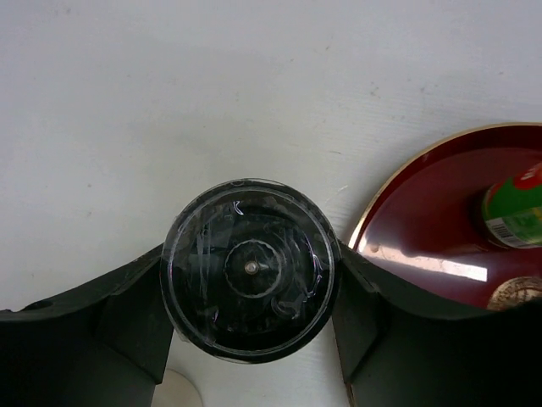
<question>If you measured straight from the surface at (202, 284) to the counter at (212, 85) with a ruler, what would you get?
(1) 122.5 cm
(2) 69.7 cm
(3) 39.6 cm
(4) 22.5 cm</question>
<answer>(4)</answer>
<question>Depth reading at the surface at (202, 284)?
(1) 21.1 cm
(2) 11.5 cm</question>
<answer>(2)</answer>
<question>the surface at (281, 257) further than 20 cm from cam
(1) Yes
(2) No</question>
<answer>(2)</answer>
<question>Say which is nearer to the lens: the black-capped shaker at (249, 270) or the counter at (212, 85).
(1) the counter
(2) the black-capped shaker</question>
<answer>(2)</answer>
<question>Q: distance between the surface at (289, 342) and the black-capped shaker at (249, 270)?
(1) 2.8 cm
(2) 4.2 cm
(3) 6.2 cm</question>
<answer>(1)</answer>
